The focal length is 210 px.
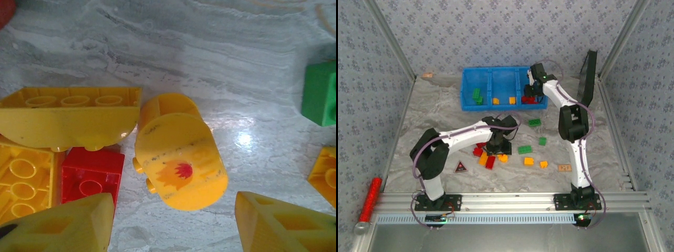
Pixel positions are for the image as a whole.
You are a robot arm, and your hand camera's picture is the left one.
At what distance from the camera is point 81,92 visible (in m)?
0.110

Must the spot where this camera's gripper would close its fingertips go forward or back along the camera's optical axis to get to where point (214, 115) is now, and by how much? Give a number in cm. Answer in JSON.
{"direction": "forward", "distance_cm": 3.5}

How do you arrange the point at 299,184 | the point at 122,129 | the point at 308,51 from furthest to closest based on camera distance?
the point at 299,184 → the point at 308,51 → the point at 122,129

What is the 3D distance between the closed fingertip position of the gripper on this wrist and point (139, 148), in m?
0.030

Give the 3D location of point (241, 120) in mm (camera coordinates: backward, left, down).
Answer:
(-131, -45, -4)

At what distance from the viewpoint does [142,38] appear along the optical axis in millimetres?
105

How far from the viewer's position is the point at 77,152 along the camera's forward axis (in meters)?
0.122

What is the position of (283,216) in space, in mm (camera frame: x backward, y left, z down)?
(-69, -38, 31)

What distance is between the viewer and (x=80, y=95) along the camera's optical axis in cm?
11.0

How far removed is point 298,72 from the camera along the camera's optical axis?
0.395ft

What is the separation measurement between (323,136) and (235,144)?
0.209ft

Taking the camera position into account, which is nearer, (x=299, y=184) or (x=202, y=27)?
(x=202, y=27)

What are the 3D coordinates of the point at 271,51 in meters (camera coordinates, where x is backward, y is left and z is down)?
(-0.114, -0.056, -0.041)

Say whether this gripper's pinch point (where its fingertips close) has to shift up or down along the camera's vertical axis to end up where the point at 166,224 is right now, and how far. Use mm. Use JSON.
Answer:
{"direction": "down", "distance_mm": 45}

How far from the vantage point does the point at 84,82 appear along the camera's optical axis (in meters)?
0.112

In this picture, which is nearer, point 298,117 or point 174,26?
point 174,26

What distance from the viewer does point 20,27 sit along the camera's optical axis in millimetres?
98

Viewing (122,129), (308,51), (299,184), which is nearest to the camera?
(122,129)

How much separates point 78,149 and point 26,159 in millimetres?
27

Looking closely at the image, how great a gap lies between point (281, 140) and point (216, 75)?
0.222ft

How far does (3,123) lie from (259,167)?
153 mm

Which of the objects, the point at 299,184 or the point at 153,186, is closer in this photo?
the point at 153,186

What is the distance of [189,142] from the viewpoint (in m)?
0.097

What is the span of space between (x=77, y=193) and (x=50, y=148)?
0.032 m

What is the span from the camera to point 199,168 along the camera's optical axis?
0.344ft

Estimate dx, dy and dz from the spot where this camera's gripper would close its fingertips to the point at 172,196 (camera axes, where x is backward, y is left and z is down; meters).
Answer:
(-0.020, 0.000, 0.003)
